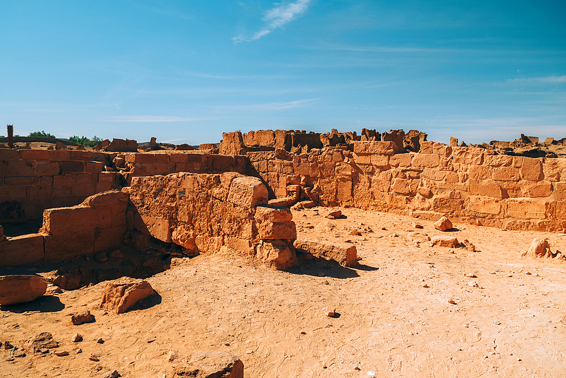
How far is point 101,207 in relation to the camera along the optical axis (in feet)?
23.0

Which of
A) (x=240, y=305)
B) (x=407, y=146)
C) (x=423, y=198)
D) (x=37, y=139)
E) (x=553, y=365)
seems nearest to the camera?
(x=553, y=365)

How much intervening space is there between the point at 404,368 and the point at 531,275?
306 centimetres

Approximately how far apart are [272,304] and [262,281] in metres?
0.67

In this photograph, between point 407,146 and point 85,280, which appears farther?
point 407,146

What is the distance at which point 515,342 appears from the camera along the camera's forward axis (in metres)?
2.99

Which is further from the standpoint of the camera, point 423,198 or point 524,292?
point 423,198

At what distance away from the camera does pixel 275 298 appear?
428 cm

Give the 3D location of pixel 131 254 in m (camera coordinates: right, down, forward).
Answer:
(-3.16, 1.35, 7.27)

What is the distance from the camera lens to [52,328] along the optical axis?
3902 millimetres

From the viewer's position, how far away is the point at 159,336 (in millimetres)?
3564

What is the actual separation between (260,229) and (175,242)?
2.17 m

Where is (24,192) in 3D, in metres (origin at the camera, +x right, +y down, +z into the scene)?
(-6.21, 0.08, 8.41)

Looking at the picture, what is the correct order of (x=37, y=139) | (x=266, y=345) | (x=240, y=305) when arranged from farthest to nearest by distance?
(x=37, y=139) → (x=240, y=305) → (x=266, y=345)

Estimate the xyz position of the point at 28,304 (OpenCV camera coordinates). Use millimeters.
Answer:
(-3305, 1489, 4531)

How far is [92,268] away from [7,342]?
3215 mm

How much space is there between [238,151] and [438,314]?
14398mm

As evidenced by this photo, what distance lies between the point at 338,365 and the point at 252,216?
3016mm

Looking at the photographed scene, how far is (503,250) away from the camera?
620cm

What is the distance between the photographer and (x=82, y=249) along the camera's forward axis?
6.73 metres

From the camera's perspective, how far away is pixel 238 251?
5.80 m

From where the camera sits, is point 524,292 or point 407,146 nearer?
point 524,292

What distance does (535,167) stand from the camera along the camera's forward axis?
23.4ft
